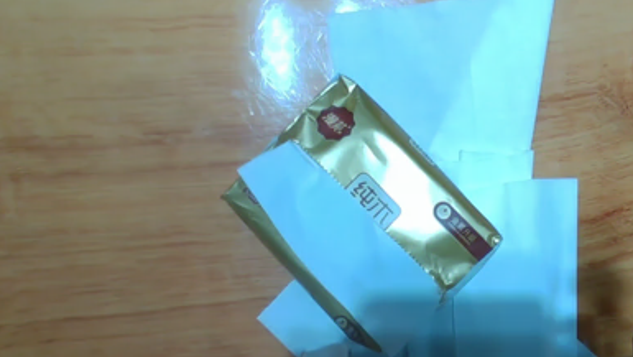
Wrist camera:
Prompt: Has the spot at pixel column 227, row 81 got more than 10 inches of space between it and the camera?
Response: yep

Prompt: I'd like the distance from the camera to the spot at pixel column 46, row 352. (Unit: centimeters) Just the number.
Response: 43.9

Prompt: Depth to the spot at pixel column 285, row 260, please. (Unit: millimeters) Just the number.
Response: 382

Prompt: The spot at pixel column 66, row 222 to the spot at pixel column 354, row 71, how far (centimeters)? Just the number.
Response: 18.6

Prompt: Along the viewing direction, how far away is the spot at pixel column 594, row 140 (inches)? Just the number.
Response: 16.3

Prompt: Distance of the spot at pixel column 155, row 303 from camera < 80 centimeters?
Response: yep

